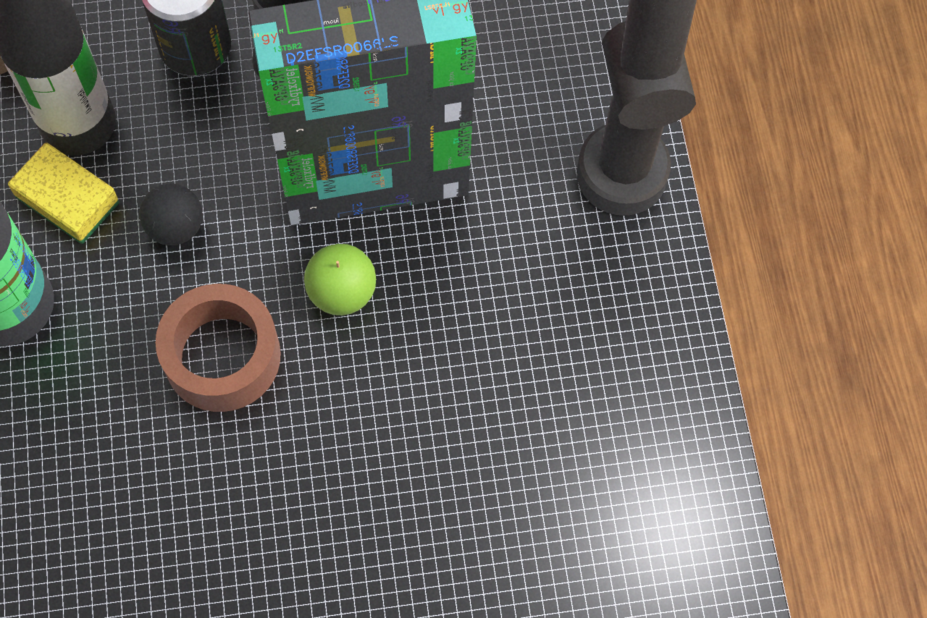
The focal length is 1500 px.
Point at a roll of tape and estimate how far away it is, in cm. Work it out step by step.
Pixel: (200, 313)
Endpoints: (190, 290), (247, 404)
Span in the image = √((247 − 190)² + (404 − 290)²) = 127 px
Physical span ≈ 11.7 cm
Distance = focal length × physical span ÷ span in the image = 1500 × 11.7 ÷ 127 = 138.2 cm
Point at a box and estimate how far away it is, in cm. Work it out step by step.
Pixel: (367, 102)
Endpoints: (269, 118), (473, 82)
Span in the image = √((473 − 269)² + (118 − 82)²) = 207 px
Physical span ≈ 17.5 cm
Distance = focal length × physical span ÷ span in the image = 1500 × 17.5 ÷ 207 = 126.8 cm
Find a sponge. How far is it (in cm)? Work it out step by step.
Pixel: (64, 192)
Endpoints: (24, 165), (103, 220)
Span in the image = √((103 − 24)² + (220 − 165)²) = 96 px
Physical span ≈ 9.2 cm
Distance = focal length × physical span ÷ span in the image = 1500 × 9.2 ÷ 96 = 143.7 cm
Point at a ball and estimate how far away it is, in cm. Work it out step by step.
Pixel: (171, 214)
Endpoints: (157, 187), (184, 242)
Span in the image = √((184 − 157)² + (242 − 187)²) = 61 px
Physical span ≈ 5.7 cm
Distance = focal length × physical span ÷ span in the image = 1500 × 5.7 ÷ 61 = 140.2 cm
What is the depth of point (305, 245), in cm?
145.2
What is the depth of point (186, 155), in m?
1.485
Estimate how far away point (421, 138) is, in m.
1.345
